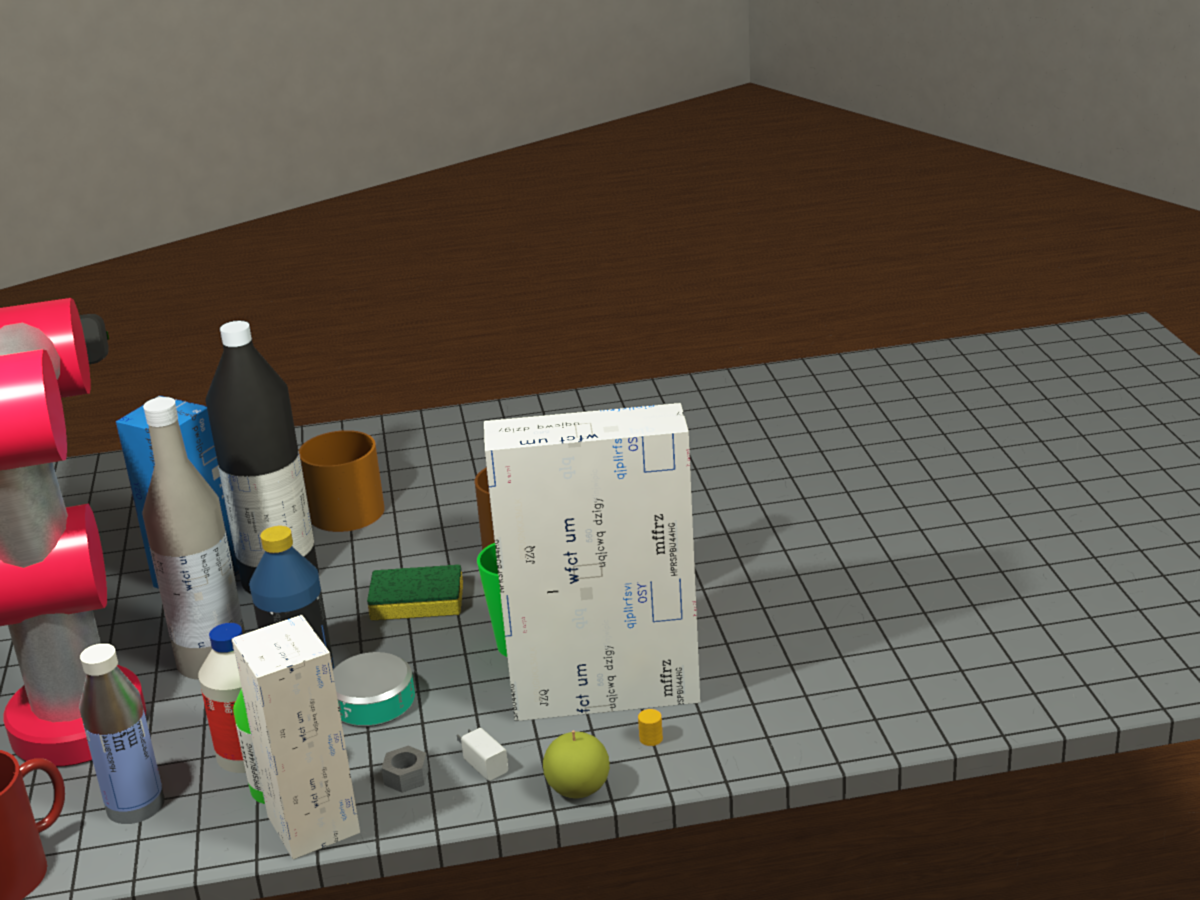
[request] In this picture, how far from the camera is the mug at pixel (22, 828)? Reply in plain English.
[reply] The mug at pixel (22, 828) has a depth from the camera of 4.7 ft.
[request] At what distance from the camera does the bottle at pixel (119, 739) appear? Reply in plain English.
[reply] Seen from the camera, the bottle at pixel (119, 739) lies at a depth of 4.8 ft.
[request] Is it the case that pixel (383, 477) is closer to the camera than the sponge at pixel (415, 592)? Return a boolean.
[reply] False
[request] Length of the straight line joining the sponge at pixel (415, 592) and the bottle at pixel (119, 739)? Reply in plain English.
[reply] The 3D distance between the sponge at pixel (415, 592) and the bottle at pixel (119, 739) comes to 1.3 ft.
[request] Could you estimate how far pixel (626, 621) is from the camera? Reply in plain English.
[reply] Looking through the camera, pixel (626, 621) is about 5.2 ft away.
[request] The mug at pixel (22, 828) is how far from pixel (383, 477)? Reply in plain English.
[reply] Pixel (383, 477) and the mug at pixel (22, 828) are 2.5 ft apart.
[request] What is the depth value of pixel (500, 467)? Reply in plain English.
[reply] Pixel (500, 467) sits 4.9 ft from the camera.
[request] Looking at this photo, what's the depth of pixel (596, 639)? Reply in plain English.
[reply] Pixel (596, 639) is at a depth of 5.2 ft.
